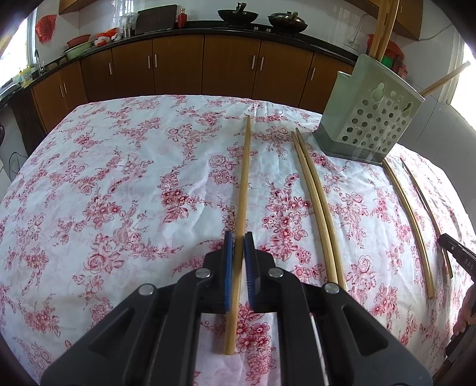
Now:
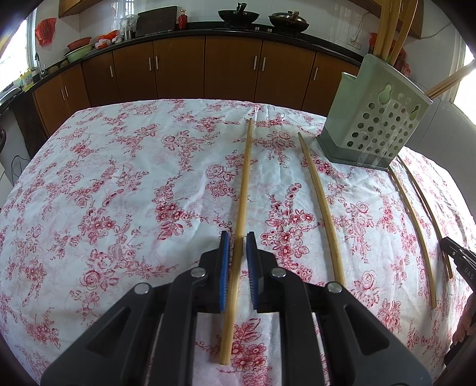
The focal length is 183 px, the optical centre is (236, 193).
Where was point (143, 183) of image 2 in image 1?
[148, 171]
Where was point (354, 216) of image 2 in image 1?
[349, 205]
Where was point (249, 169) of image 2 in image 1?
[249, 160]
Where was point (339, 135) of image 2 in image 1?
[334, 130]
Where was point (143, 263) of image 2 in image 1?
[148, 245]
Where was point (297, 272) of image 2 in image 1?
[297, 254]
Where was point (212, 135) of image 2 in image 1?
[214, 129]
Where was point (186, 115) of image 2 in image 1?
[188, 110]
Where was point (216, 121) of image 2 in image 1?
[217, 116]
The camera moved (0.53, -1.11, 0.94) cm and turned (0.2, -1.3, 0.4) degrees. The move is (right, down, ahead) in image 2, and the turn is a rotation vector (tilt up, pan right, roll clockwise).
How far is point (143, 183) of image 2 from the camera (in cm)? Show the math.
In image 1: (148, 171)
Lens distortion: too large to triangulate
Estimated depth: about 15.8 cm
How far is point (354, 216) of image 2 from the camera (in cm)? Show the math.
In image 1: (349, 205)
Lens distortion: too large to triangulate
Estimated depth: about 15.6 cm
